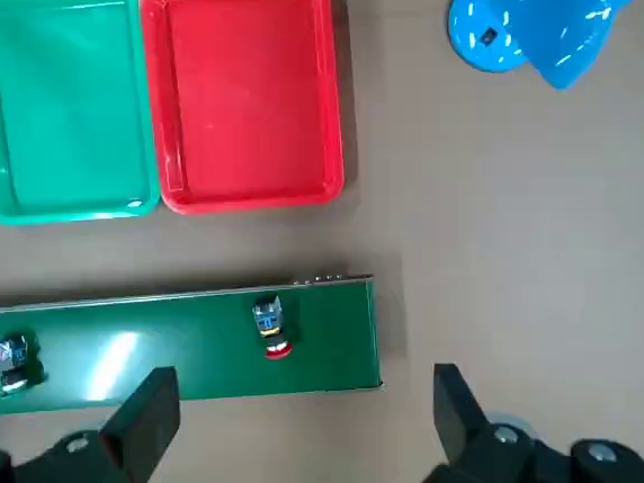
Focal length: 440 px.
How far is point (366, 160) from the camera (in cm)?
64.2
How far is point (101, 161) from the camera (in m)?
0.648
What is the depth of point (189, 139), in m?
0.641
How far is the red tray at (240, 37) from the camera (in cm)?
61.6
